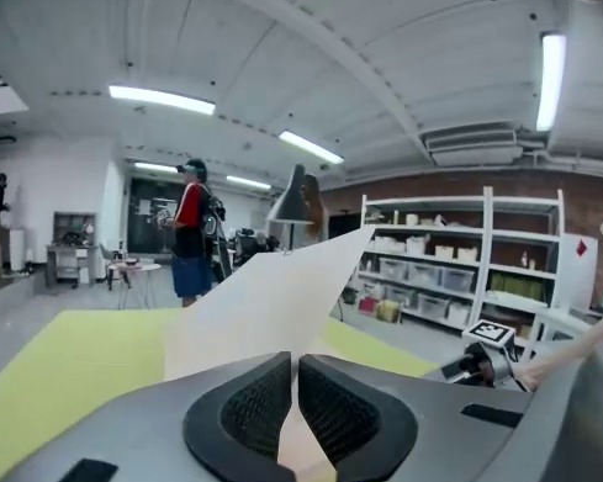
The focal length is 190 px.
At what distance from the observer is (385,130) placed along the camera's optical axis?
2590 millimetres

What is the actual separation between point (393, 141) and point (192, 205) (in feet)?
9.546

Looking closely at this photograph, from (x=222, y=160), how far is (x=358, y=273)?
3.952 meters

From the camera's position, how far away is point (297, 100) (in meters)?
2.202

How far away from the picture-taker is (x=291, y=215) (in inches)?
19.53

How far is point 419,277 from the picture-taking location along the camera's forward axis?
2.417 metres

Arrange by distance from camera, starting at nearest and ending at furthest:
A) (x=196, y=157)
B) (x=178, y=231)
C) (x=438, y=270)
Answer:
(x=178, y=231)
(x=438, y=270)
(x=196, y=157)

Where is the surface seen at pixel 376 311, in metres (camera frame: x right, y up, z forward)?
(1.138, -1.031, 2.565)

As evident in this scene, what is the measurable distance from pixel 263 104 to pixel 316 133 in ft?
3.366

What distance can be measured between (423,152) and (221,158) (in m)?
4.067

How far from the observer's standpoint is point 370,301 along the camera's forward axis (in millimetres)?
2682

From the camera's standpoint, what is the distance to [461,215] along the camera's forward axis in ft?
7.812

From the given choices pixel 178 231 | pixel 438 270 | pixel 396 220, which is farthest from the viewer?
pixel 396 220

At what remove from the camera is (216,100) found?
2124 millimetres

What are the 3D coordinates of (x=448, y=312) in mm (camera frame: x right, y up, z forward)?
(2063, -937, 2110)

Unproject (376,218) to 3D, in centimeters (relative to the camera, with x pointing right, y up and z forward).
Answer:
(131.3, 40.4, 317.3)

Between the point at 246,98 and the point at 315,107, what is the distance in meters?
0.926

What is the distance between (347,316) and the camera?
2561 millimetres

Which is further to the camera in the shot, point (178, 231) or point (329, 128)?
point (329, 128)

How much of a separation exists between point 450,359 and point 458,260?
128.2cm

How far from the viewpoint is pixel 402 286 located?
8.866ft

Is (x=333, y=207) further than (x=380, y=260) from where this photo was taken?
Yes

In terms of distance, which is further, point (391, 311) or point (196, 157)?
point (196, 157)
